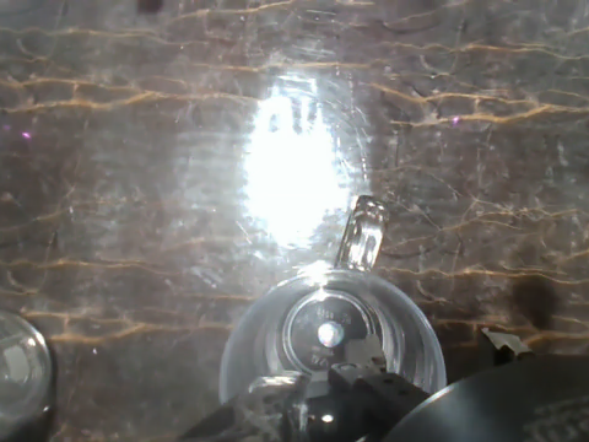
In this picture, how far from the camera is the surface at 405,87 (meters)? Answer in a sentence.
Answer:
The surface at 405,87 sits 0.361 meters from the camera.
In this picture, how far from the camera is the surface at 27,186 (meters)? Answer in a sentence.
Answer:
The surface at 27,186 sits 0.366 meters from the camera.
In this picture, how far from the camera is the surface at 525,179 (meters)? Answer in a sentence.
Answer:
The surface at 525,179 sits 0.356 meters from the camera.
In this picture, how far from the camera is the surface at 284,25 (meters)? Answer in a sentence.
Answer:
The surface at 284,25 sits 0.365 meters from the camera.
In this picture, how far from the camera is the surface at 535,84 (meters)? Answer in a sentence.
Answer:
The surface at 535,84 sits 0.358 meters from the camera.
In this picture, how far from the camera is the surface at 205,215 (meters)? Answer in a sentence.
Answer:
The surface at 205,215 sits 0.361 meters from the camera.
